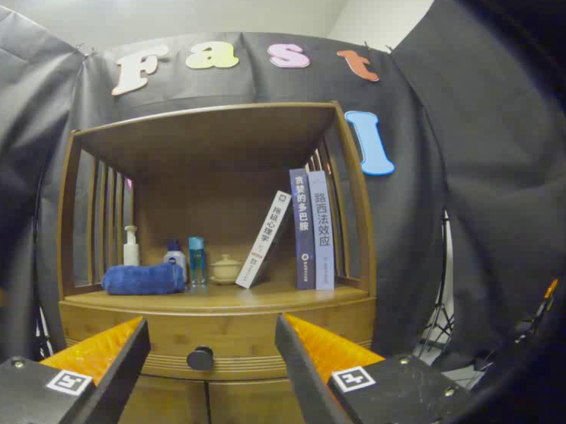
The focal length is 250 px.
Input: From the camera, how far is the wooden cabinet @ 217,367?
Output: 31.7 centimeters
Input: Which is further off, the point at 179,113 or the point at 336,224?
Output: the point at 336,224
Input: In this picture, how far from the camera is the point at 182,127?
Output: 48.6 centimeters
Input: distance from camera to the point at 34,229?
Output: 56.0 centimeters
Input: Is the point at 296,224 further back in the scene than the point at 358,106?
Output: no
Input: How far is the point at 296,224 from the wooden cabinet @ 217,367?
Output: 35.5 centimeters
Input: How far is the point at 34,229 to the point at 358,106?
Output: 145.5 centimeters
